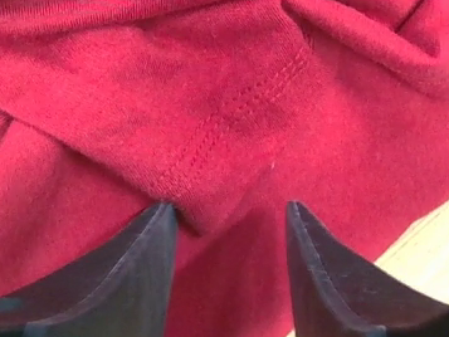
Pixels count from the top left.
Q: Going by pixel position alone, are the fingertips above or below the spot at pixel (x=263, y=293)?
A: Above
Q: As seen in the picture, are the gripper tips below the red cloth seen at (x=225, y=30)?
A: Yep
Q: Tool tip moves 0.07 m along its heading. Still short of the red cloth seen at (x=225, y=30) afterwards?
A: Nope
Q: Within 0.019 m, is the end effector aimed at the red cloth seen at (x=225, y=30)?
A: Nope
